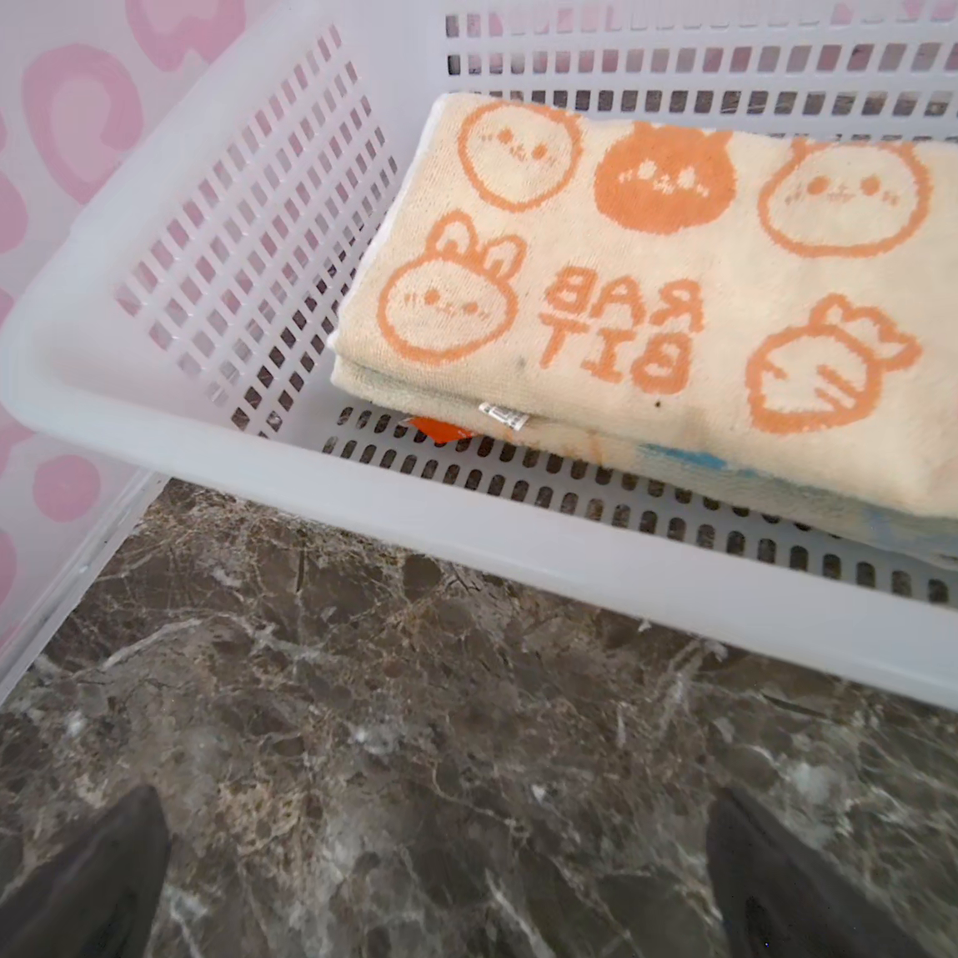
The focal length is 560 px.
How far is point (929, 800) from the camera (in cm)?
15.5
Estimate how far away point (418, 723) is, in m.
0.189
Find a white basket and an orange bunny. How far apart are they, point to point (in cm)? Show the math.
White basket: pixel (160, 345), depth ~ 19.4 cm
Orange bunny: pixel (448, 303), depth ~ 20.2 cm
Difference in the image plane ~ 10.1 cm
Depth difference = 20.2 - 19.4 = 0.8 cm
Distance = sqrt(difference in the image plane**2 + depth difference**2) = sqrt(10.1**2 + 0.8**2) = 10.1 cm
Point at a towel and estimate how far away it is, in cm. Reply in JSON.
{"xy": [932, 328], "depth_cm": 16.5}
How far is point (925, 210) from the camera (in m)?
0.181
